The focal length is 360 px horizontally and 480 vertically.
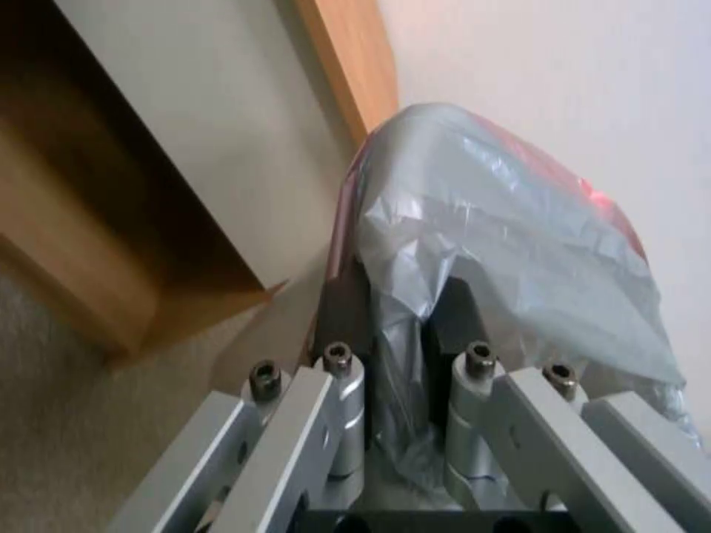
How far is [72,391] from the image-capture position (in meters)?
0.44

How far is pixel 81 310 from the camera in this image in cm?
42.3

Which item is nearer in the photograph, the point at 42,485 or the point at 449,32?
the point at 42,485

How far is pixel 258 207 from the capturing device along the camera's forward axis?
317 mm

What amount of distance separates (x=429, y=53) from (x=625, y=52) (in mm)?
305

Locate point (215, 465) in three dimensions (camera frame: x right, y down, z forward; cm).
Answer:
(-2.9, 3.1, 7.4)

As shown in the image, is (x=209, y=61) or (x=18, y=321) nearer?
(x=209, y=61)

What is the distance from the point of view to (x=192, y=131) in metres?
0.28

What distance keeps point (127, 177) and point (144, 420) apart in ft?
0.86

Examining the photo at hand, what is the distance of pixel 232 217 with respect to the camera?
12.83 inches

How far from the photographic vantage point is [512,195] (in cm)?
13.3

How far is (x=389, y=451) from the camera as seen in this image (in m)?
0.11

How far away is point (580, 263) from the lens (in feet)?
0.47

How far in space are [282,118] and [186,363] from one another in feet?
1.48

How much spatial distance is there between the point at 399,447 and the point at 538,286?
68 millimetres

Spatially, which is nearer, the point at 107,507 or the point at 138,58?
the point at 138,58

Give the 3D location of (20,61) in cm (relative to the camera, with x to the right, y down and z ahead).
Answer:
(-39.2, -17.6, 41.7)

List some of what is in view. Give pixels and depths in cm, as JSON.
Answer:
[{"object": "garbage bag", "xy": [503, 223], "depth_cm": 13.0}]
